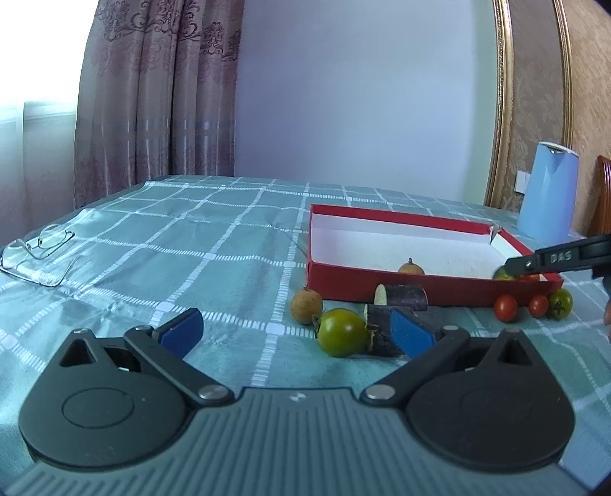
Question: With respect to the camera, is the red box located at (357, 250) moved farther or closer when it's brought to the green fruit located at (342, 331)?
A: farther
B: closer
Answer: B: closer

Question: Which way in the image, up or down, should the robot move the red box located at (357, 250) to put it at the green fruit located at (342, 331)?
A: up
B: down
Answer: B: down

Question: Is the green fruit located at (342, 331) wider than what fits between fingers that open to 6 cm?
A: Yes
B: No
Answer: B: No

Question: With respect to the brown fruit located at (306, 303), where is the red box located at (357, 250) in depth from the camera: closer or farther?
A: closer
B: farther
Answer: B: farther

